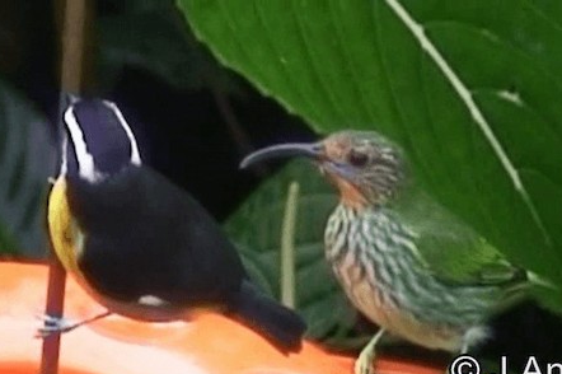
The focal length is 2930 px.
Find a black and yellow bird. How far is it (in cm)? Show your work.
Position in the image: (148, 234)
Opposite edges: (61, 148), (285, 351)
Apparent span = √((285 - 61)² + (351 - 148)²) = 302 px
Real span ≈ 7.6 cm
Distance from the camera = focal length × real span / apparent span = 2930 × 7.6 / 302 = 73.7 cm
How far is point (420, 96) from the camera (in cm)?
90.0
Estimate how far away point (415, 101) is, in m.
0.90
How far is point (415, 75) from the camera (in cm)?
90.0
